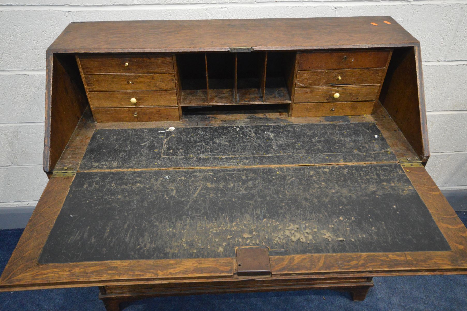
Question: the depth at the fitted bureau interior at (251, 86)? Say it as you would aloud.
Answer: one hundred seven centimetres

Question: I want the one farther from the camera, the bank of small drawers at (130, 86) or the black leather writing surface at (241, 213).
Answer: the bank of small drawers

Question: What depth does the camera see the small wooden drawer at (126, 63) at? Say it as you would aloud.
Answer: ninety-three centimetres

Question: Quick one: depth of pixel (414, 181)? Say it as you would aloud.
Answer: eighty-seven centimetres

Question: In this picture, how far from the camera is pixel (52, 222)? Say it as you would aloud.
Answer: seventy-nine centimetres

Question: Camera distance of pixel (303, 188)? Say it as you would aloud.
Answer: eighty-six centimetres

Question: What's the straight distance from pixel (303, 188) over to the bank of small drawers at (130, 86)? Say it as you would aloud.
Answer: fifty centimetres

